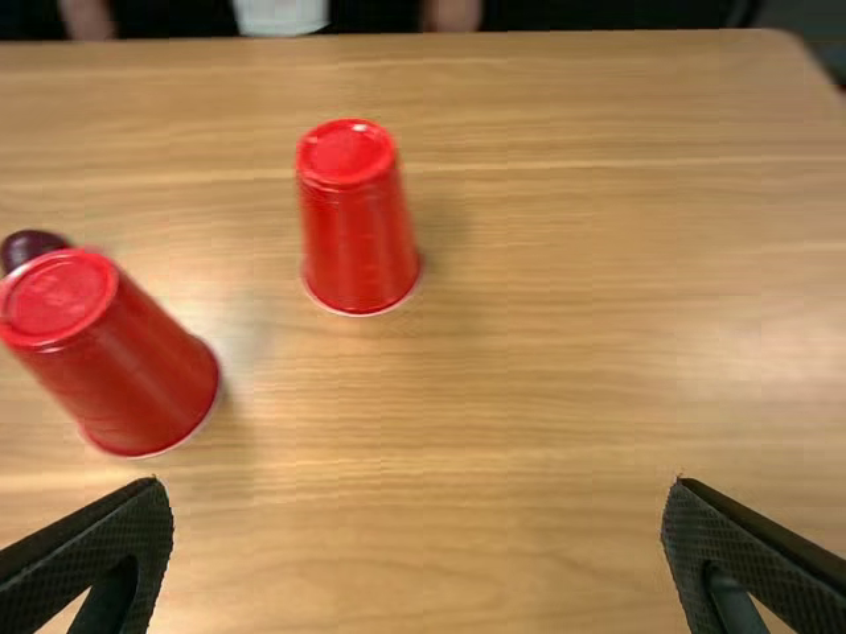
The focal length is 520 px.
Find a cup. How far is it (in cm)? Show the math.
Location: (136, 379)
Edge pixels: (59, 400), (149, 298)
Span in pixels = √((149 − 59)² + (400 − 298)²) = 136 px
Actual span ≈ 7.2 cm
Depth = focal length × actual span / span in pixels = 520 × 7.2 / 136 = 27.5 cm
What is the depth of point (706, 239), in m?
0.43
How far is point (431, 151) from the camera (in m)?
0.49
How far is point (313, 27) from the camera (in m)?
0.63
